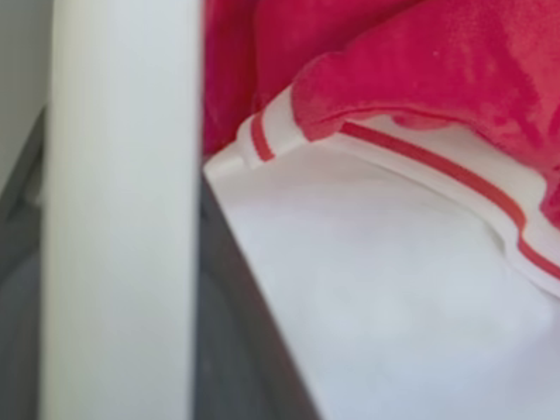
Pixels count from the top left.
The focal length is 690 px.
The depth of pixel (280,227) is 15.9cm.
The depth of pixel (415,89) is 14.3cm.
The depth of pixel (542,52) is 14.3cm.
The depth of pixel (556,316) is 18.6cm.
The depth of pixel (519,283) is 18.0cm.
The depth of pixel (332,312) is 16.7cm.
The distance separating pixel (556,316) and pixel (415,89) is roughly 7.2cm.
